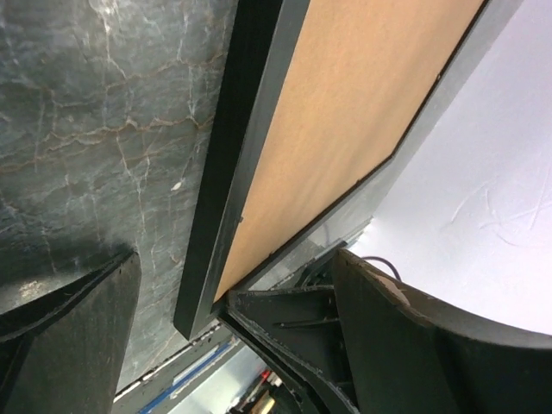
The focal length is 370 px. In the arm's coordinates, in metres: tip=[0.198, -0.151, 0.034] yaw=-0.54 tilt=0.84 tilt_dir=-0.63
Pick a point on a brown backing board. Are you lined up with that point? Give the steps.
Brown backing board: pixel (376, 47)
Going straight down, the gripper lands at: (182, 213)
Error right in the image ≈ 0.138 m
Error up in the image ≈ 0.019 m
Image right, in the arm's axes = (cos(yaw), sin(yaw)) = (cos(-0.54), sin(-0.54)) = (0.858, -0.514)
Image up, in the arm's axes = (-sin(yaw), cos(yaw)) = (0.514, 0.858)
Move = error right · image right + error up · image up = 0.138 · (0.858, -0.514) + 0.019 · (0.514, 0.858) = (0.128, -0.055) m
Goal = tip + move = (0.198, -0.151) + (0.128, -0.055) = (0.326, -0.206) m
Distance to move = √(0.128² + (-0.055)²) = 0.139 m
Lined up (within 0.02 m)? 0.139 ≥ 0.02, so no
